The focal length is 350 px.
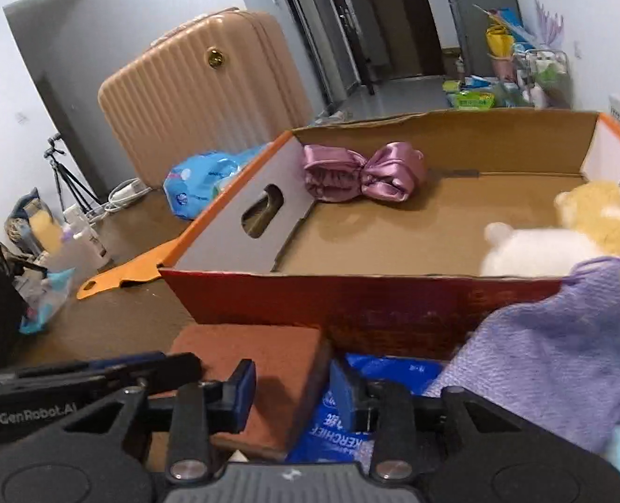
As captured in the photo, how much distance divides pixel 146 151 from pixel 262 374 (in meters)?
0.479

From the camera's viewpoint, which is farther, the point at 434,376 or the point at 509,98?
the point at 509,98

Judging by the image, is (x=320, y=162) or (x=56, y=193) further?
(x=56, y=193)

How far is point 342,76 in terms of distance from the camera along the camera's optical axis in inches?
141.92

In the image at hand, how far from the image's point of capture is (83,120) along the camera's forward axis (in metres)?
3.088

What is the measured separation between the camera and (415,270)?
22.8 cm

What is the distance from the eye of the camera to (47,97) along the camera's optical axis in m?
2.939

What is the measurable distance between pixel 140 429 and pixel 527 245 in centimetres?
18.0

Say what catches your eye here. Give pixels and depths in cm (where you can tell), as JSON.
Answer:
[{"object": "box", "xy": [386, 294], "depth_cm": 14.3}, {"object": "purple knitted cloth", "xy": [574, 336], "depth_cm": 10.1}, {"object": "blue tissue packet", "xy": [335, 422]}]

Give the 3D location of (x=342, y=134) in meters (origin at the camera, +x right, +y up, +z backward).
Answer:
(0.032, 0.117, -0.332)

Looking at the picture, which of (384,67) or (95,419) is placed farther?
(384,67)

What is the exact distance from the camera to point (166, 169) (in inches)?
20.51

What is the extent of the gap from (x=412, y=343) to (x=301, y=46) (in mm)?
3392

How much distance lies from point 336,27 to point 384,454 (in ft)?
14.545

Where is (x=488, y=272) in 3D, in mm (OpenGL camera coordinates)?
(97, -10, -171)

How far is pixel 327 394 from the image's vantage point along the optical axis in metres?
0.152

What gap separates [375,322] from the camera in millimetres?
156

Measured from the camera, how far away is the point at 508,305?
0.395ft
